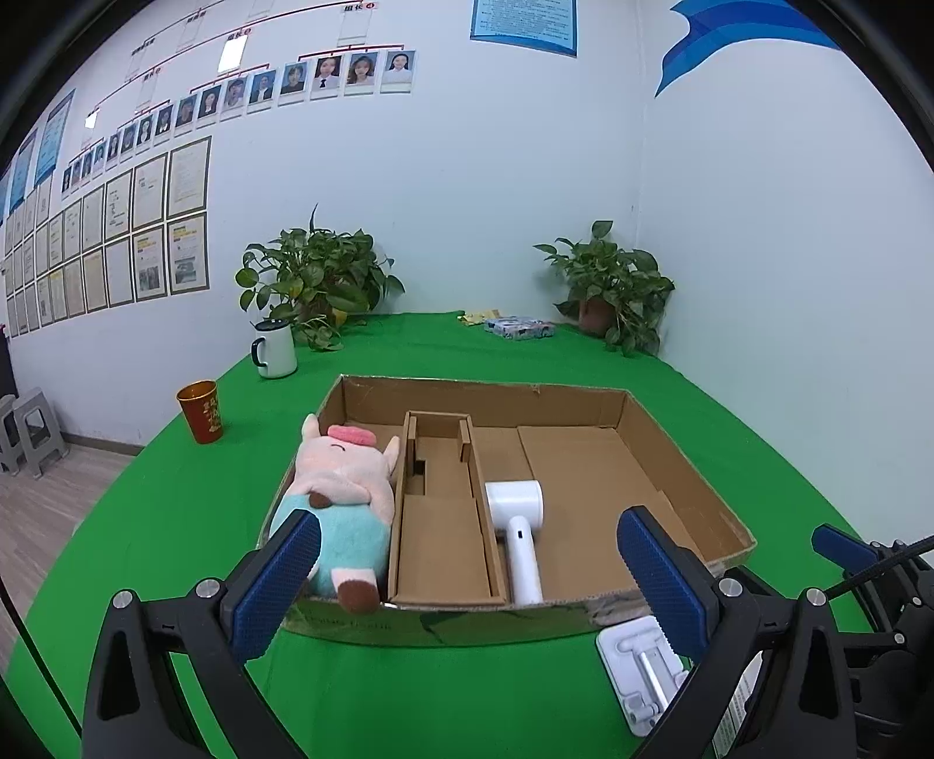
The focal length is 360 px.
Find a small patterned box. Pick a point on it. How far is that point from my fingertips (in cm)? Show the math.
Where the fingertips would meet: at (466, 498), depth: about 13.1 cm
Small patterned box: at (516, 328), depth: about 100.4 cm
Ahead = object depth - fingertip depth = 100.4 - 13.1 = 87.3 cm
Right of the fingertips: about 13.9 cm
Down from the fingertips: about -25.0 cm
Distance = sqrt(ahead^2 + right^2 + down^2) = sqrt(87.3^2 + 13.9^2 + (-25.0)^2) = 91.9 cm
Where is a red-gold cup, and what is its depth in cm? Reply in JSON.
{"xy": [202, 412], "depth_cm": 43.2}
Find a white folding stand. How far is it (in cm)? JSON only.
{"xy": [638, 672], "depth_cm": 19.9}
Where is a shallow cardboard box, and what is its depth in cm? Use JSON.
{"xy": [688, 467], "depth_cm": 36.5}
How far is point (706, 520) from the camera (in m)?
0.319
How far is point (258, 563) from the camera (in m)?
0.073
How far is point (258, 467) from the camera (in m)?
0.425
